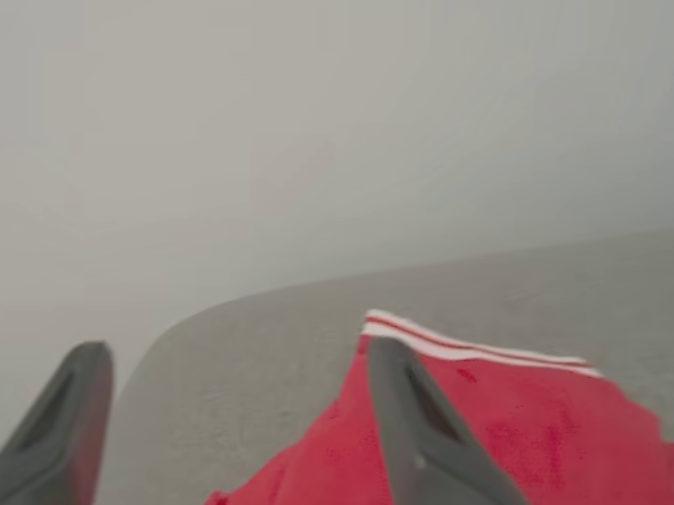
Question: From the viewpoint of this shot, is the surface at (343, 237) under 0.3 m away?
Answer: No

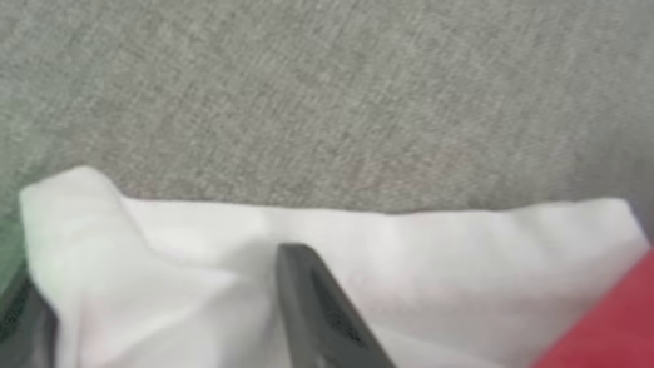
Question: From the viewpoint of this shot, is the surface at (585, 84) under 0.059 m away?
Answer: No

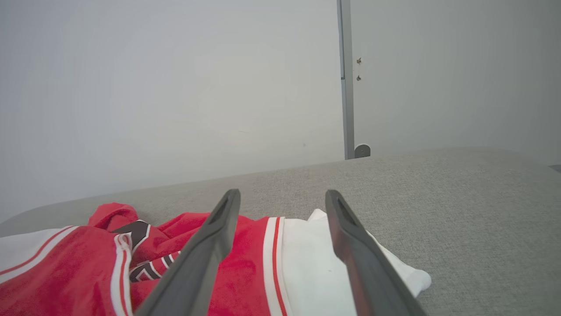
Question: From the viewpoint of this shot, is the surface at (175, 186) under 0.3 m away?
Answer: No

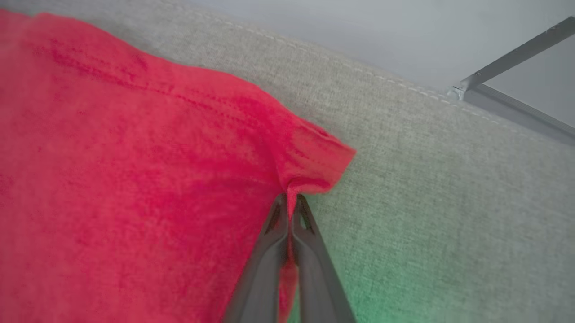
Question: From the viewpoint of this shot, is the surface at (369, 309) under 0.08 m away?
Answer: No

